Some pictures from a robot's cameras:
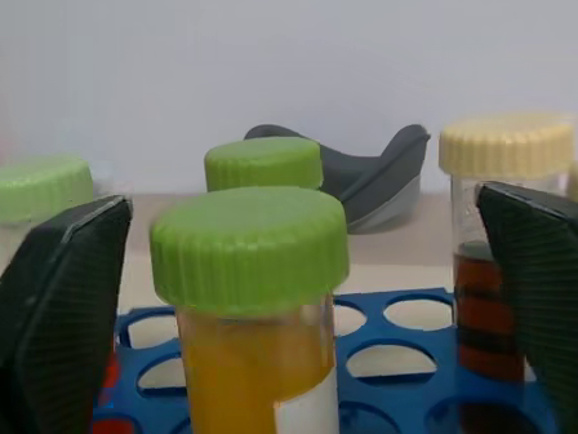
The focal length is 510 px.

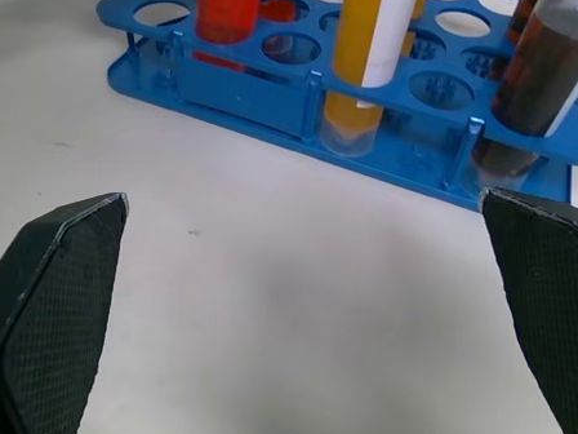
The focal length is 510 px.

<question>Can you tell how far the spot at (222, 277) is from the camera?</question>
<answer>20.4 cm</answer>
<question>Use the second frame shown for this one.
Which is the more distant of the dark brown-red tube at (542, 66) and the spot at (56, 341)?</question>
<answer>the dark brown-red tube at (542, 66)</answer>
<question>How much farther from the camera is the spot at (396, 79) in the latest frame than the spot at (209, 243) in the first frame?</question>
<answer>14.5 cm</answer>
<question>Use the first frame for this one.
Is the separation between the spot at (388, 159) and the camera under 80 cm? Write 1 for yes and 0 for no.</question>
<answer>1</answer>
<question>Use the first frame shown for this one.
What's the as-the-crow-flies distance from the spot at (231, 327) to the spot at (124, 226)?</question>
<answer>2.9 cm</answer>
